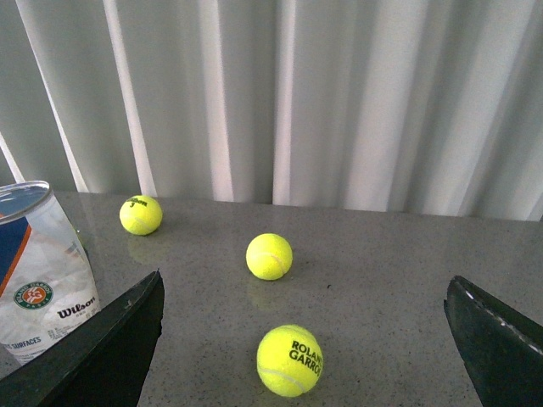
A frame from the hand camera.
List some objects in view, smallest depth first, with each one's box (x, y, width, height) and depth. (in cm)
1. tennis ball can: [0, 181, 100, 184], 28.1 cm
2. yellow tennis ball: [256, 325, 67, 72], 31.9 cm
3. yellow tennis ball: [246, 233, 47, 48], 46.9 cm
4. yellow tennis ball: [120, 195, 43, 41], 55.6 cm

